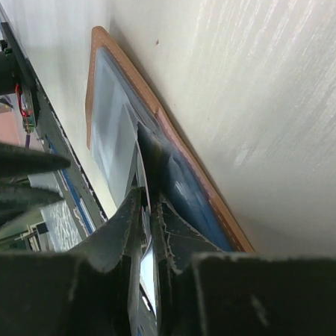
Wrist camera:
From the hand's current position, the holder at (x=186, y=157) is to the right.
